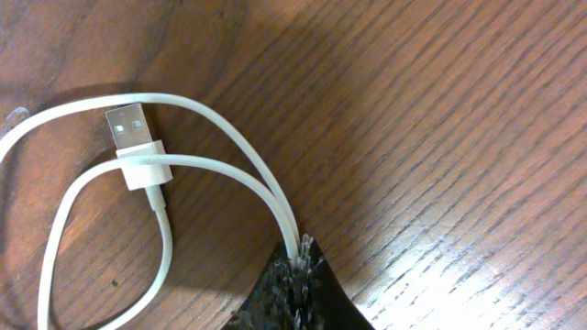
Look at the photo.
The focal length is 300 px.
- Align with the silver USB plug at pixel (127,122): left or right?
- Confirmed: left.
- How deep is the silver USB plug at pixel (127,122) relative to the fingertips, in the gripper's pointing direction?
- Looks like 1.7 cm.
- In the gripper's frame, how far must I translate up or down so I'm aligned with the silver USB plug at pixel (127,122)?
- Move 4.4 cm up.
